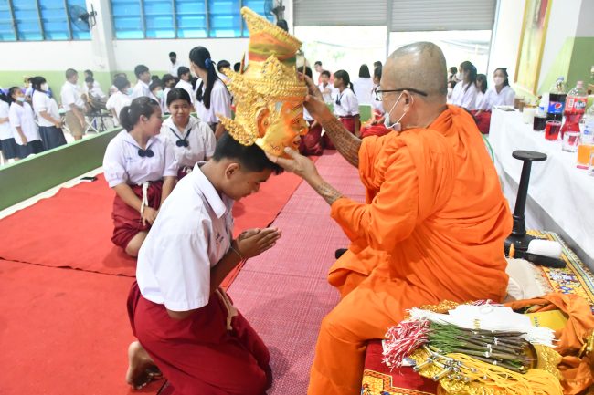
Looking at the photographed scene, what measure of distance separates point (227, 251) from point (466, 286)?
0.99 metres

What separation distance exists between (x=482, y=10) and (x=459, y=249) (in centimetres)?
1103

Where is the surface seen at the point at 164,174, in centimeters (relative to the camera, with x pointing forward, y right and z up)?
(350, -109, 19)

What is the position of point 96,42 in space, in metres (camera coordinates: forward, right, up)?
(11.72, -5.53, 4.29)

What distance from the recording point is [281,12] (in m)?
10.9

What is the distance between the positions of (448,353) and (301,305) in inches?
61.0

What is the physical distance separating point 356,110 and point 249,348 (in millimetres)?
5574

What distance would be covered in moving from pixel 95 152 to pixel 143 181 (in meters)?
3.00

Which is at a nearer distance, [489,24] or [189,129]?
[189,129]

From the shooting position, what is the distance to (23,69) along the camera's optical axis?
12016 mm

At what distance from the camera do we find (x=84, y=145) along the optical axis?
573 centimetres

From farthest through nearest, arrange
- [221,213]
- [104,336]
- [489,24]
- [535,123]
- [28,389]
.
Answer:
[489,24] > [535,123] > [104,336] > [28,389] > [221,213]

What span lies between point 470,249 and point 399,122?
1.89 ft

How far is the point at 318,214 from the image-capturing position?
4.28 m

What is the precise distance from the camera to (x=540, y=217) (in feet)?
11.2

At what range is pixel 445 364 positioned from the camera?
1.27 meters

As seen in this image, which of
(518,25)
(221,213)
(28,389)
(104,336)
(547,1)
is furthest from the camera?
(518,25)

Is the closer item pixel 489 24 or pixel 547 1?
pixel 547 1

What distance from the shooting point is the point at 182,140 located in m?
3.84

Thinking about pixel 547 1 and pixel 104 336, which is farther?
pixel 547 1

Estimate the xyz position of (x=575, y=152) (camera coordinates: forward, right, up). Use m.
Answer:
(2.80, 1.83, 0.30)

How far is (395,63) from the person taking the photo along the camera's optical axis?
167cm

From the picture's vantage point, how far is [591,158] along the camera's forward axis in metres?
2.41
